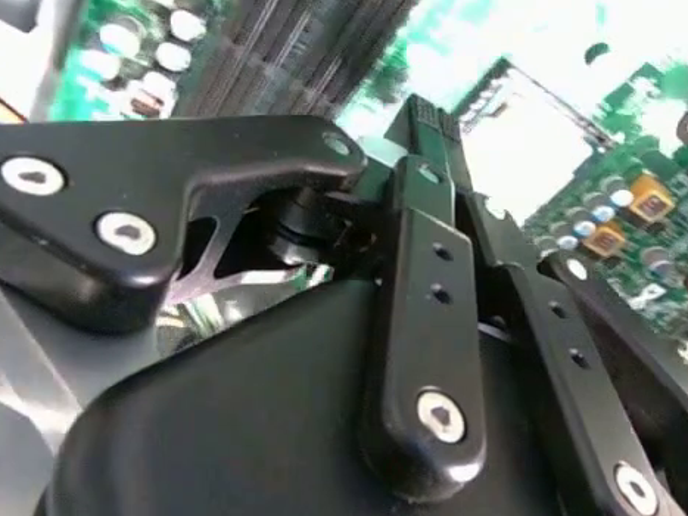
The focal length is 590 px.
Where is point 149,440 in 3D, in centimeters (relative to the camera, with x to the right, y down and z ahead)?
(-1.9, 1.8, 5.8)

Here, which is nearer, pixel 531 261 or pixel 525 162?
pixel 531 261

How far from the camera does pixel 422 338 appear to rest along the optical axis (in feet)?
0.25

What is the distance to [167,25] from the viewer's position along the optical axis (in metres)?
0.15

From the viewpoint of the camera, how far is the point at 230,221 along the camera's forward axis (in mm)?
104

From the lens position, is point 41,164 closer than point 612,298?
Yes

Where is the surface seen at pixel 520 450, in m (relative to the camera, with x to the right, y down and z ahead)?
(0.024, 0.026, 0.078)

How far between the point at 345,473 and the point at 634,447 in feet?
0.14

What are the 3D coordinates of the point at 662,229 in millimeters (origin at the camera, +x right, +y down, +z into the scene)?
(105, -10, 187)

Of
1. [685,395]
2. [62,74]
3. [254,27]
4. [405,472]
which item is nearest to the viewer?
[405,472]

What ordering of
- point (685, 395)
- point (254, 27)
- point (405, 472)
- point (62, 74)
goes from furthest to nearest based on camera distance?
point (62, 74)
point (254, 27)
point (685, 395)
point (405, 472)

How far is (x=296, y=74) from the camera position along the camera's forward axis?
154mm

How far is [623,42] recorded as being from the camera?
147 millimetres

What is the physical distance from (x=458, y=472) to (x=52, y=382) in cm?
4.8

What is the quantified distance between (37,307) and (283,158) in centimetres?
4.8

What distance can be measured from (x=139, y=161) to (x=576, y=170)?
13.1 centimetres

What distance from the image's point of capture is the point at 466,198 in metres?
0.13

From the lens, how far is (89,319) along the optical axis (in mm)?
73

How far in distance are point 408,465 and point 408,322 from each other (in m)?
0.02

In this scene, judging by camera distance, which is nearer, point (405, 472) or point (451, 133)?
point (405, 472)

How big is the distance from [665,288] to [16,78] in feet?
0.73

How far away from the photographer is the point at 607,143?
0.16m

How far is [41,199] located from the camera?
72mm
